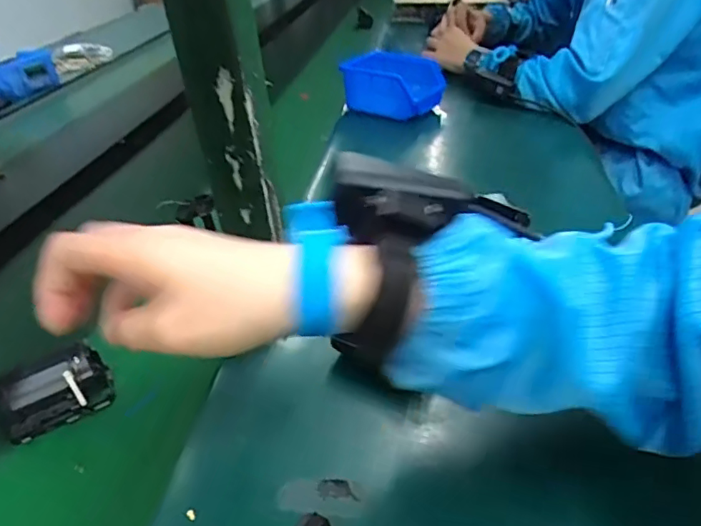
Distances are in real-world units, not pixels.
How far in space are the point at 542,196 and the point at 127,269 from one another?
0.835 meters

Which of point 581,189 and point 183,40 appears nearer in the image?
point 183,40

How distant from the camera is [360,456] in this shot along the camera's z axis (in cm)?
34.9

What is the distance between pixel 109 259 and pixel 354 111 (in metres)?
0.701

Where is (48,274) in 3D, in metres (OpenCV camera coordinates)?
(-0.145, 0.006, 0.259)

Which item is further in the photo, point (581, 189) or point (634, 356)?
point (581, 189)

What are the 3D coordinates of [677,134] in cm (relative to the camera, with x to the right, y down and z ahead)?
(55.3, -21.9, 91.3)

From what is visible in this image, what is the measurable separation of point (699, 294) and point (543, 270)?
7.1cm

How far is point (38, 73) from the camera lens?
46.96 inches

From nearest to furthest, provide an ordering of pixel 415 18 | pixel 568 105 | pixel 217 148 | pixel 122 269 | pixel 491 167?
1. pixel 122 269
2. pixel 217 148
3. pixel 568 105
4. pixel 491 167
5. pixel 415 18

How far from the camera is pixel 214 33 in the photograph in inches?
12.50

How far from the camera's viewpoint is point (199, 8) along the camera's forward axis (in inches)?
12.26

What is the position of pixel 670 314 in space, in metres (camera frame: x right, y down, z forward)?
(0.154, 0.025, 0.260)

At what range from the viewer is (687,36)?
818mm

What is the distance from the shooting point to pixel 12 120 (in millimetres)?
1282

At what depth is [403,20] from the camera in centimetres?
156.7

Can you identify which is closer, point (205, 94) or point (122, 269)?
point (122, 269)

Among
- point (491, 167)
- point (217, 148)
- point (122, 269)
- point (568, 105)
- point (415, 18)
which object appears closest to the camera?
point (122, 269)

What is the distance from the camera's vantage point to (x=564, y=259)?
258mm

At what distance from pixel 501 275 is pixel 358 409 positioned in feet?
0.537

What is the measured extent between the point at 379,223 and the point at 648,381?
15.6 cm

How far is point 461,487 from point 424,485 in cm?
2.3

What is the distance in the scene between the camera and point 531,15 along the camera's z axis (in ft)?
4.175
